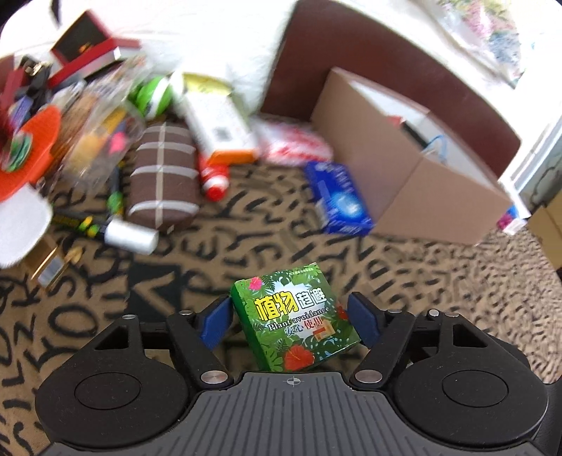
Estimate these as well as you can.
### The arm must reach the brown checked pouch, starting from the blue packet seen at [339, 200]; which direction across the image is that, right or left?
left

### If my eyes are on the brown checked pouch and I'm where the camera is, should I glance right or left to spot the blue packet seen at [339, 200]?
right

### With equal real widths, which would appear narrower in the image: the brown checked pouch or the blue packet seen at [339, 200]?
the blue packet

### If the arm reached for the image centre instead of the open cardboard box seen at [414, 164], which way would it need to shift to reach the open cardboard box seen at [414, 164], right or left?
right

